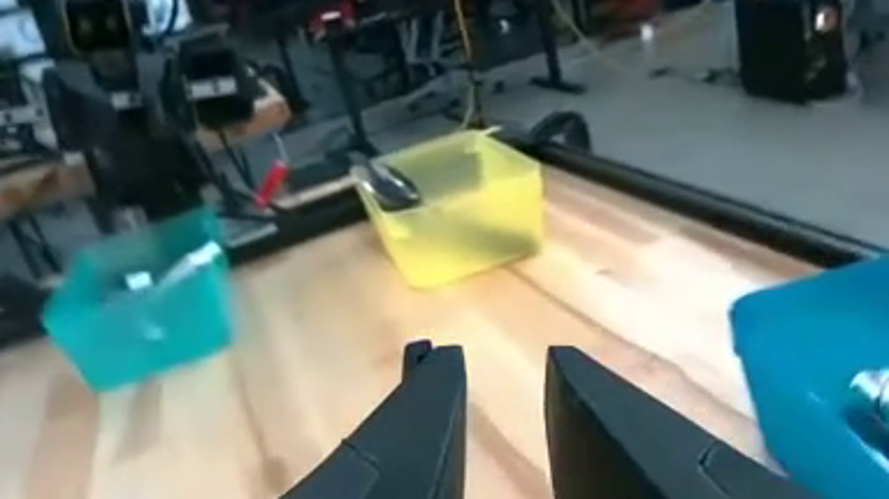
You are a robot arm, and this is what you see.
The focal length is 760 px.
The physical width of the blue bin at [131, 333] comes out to 11.3 cm.
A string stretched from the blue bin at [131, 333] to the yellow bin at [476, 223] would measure 23.1 cm.
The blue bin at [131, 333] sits 47.8 cm from the camera.
